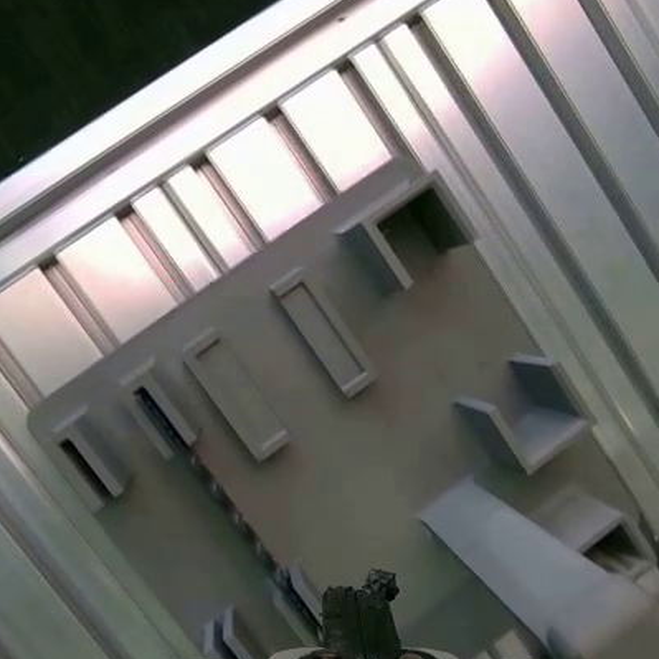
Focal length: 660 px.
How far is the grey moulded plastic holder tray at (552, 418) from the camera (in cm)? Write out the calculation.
True size ≈ 4.8 cm
Opposite edges: (482, 444), (569, 381)
Apparent size = √((569 − 482)² + (444 − 381)²) = 107 px
Distance = focal length × true size ÷ apparent size = 660 × 4.8 ÷ 107 = 29.6 cm
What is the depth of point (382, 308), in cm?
29.9
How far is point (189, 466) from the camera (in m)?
0.290
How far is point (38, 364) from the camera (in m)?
0.285
